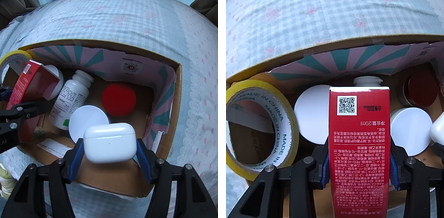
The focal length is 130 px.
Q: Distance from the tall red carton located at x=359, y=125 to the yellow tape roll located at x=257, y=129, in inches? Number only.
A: 5.5
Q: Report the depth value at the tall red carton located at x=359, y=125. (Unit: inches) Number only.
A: 3.2
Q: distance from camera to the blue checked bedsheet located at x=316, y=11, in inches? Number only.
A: 8.0
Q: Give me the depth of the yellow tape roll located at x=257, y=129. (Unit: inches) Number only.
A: 6.1
